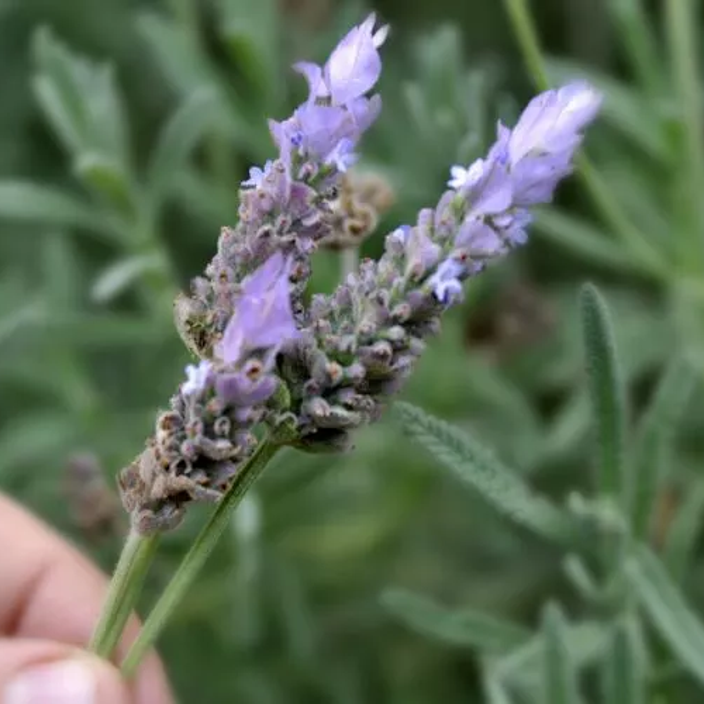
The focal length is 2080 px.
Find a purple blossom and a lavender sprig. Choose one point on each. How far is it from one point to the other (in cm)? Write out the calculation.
Purple blossom: pixel (335, 100), depth ≈ 23.6 cm
Lavender sprig: pixel (428, 269), depth ≈ 23.2 cm
Difference in the image plane ≈ 2.2 cm
Depth difference = 23.6 − 23.2 = 0.4 cm
Straight-line distance = √(difference in the image plane² + depth difference²) = √(2.2² + 0.4²) = 2.2 cm
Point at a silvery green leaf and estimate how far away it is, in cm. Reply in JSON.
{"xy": [606, 389], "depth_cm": 28.1}
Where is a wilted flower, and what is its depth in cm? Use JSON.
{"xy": [216, 409], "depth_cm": 23.0}
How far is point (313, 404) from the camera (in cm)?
23.5
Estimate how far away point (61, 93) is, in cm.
34.5
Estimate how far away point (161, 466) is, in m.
0.237
